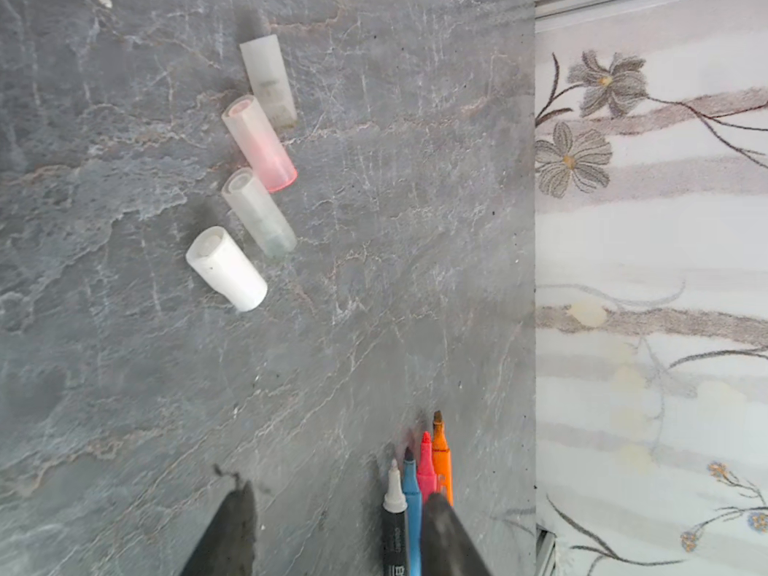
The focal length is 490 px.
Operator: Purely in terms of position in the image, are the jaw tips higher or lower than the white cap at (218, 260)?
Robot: Lower
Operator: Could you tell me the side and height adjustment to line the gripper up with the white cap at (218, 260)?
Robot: Left by 0.041 m, up by 0.002 m
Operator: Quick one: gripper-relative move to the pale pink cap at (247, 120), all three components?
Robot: Left by 0.033 m, up by 0.039 m, forward by 0.123 m
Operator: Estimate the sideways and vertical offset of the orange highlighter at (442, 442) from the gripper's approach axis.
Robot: Right by 0.077 m, down by 0.195 m
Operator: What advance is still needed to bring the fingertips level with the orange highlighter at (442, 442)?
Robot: 0.186 m
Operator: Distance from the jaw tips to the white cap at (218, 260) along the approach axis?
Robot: 0.088 m
